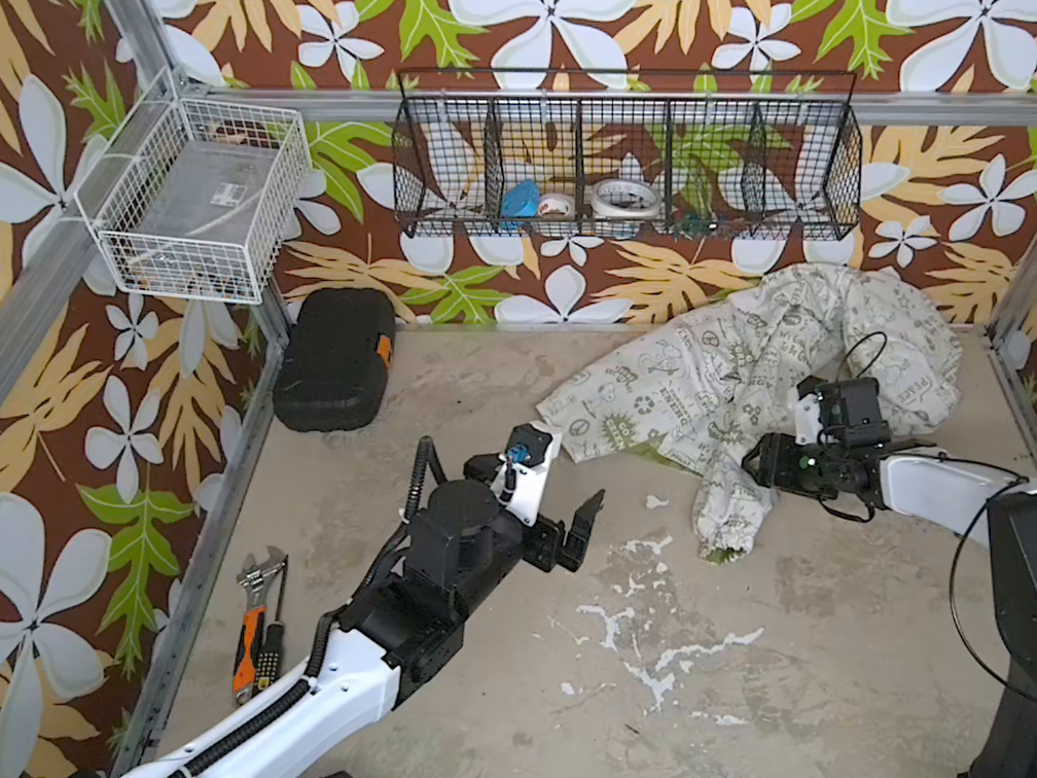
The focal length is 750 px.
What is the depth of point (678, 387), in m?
1.087
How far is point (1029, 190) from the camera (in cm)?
107.2
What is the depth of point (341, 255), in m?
1.159
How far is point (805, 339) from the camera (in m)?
1.126
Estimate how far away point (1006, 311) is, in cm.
123.0
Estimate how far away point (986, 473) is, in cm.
63.2
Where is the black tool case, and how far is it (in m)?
(338, 351), 1.144 m
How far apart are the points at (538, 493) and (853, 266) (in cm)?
71.8
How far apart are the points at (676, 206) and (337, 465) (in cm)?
61.5
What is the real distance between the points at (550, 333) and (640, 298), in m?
0.158
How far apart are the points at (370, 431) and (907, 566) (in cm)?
76.8
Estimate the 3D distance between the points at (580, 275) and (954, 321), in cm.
64.0
